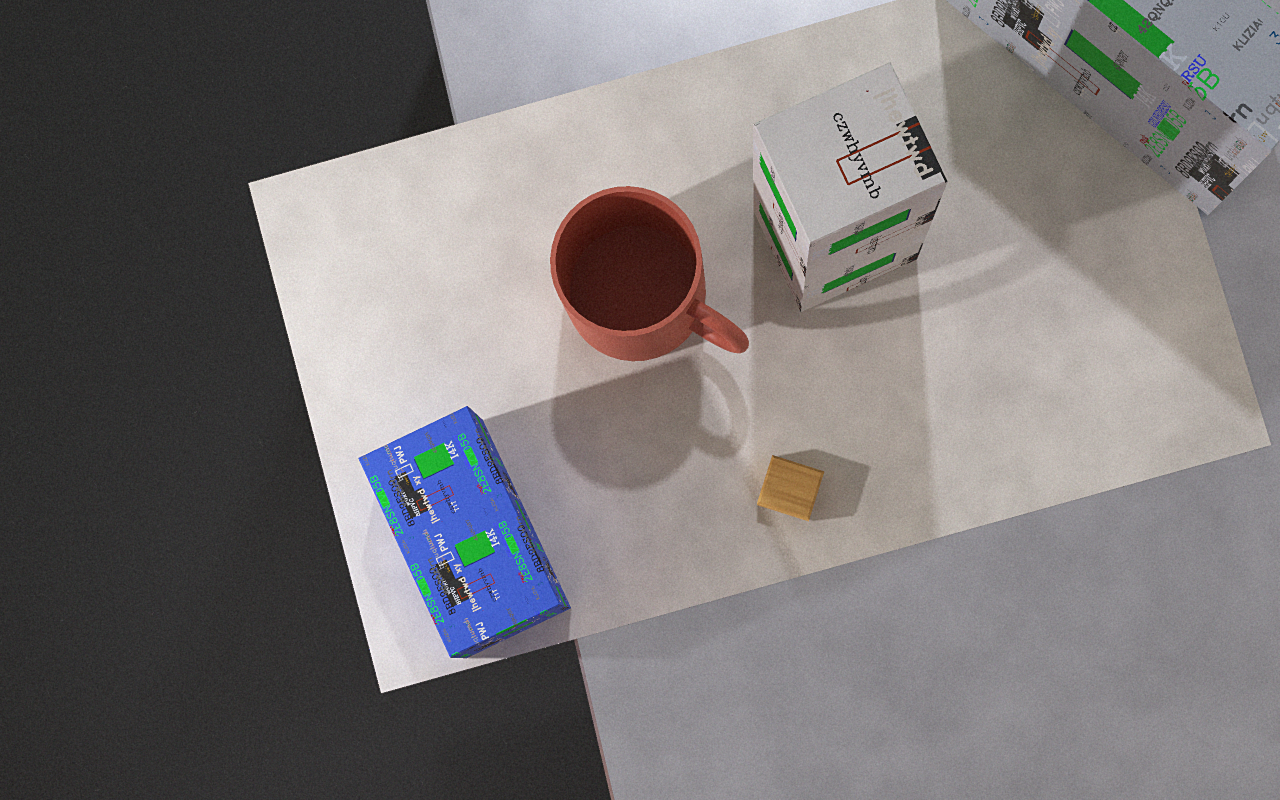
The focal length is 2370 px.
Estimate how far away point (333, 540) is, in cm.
233.1
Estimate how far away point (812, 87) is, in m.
1.405
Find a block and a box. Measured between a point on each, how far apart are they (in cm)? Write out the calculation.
Block: pixel (790, 488), depth ~ 136.4 cm
Box: pixel (464, 533), depth ~ 130.8 cm
Gap across the image ~ 18.5 cm
Depth gap = 136.4 - 130.8 = 5.6 cm
Straight-line distance = sqrt(gap across the image**2 + depth gap**2) = sqrt(18.5**2 + 5.6**2) = 19.3 cm
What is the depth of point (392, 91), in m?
2.379
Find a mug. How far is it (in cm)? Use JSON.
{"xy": [635, 276], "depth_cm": 139.3}
